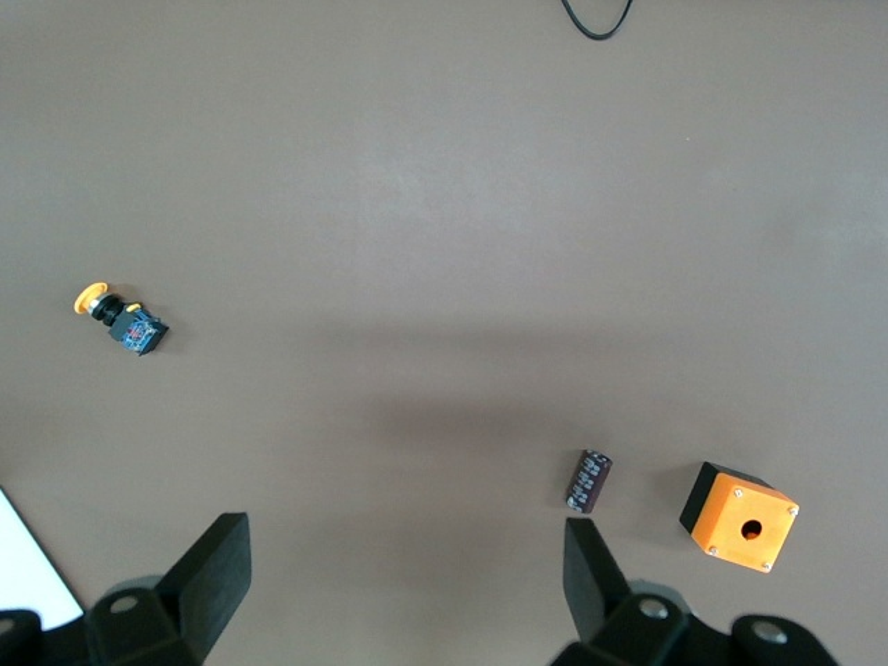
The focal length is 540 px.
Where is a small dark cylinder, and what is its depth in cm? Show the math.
Position in the image: (591, 480)
Opposite edges: (575, 510), (599, 453)
Apparent size = √((599 - 575)² + (510 - 453)²) = 62 px
Real size ≈ 6.6 cm
Depth = focal length × real size / apparent size = 540 × 6.6 / 62 = 57.5 cm
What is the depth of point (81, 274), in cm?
55.6
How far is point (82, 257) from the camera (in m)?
0.553
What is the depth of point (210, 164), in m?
0.537
